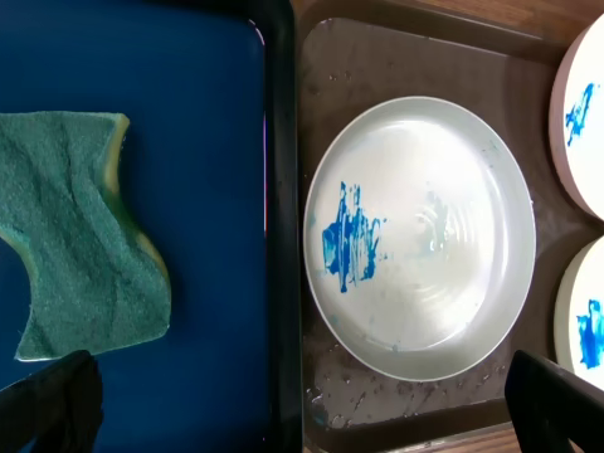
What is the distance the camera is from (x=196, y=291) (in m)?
0.23

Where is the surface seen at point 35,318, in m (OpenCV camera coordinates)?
(-0.118, 0.041, 0.180)

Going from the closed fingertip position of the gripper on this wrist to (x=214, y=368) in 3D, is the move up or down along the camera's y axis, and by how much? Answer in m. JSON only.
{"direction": "down", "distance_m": 0.047}

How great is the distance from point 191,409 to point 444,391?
0.584 feet

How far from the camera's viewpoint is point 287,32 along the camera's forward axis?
221mm

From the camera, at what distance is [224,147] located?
0.780ft

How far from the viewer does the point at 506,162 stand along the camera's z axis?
0.29 meters

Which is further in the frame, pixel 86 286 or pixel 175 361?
pixel 175 361

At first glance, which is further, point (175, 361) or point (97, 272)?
point (175, 361)

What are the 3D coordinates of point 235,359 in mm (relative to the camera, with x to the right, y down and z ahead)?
(-38, 77, 236)

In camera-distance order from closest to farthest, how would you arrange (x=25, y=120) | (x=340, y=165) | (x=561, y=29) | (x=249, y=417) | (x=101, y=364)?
(x=25, y=120), (x=101, y=364), (x=249, y=417), (x=340, y=165), (x=561, y=29)

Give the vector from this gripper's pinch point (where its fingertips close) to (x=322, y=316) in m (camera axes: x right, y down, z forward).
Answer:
(0.013, 0.021, 0.153)

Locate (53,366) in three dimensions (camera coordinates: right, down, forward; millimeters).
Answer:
(-50, 28, 82)

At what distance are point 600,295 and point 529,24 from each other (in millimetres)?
236

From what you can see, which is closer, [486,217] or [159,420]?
[159,420]

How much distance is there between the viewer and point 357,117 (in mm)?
247

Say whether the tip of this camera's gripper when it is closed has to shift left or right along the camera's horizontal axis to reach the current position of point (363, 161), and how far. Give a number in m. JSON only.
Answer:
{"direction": "right", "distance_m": 0.041}

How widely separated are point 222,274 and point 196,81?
0.366 ft

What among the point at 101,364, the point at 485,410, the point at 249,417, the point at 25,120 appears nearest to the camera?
the point at 25,120

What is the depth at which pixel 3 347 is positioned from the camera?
0.644ft

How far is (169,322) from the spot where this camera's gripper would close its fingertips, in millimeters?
126

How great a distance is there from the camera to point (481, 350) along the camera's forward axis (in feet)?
0.93

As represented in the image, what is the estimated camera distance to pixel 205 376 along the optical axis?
0.754ft

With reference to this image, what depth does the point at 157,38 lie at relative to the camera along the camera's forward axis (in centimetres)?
22.5

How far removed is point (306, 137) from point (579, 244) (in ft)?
0.86

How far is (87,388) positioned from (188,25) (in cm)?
20.6

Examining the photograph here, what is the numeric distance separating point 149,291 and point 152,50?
131 mm
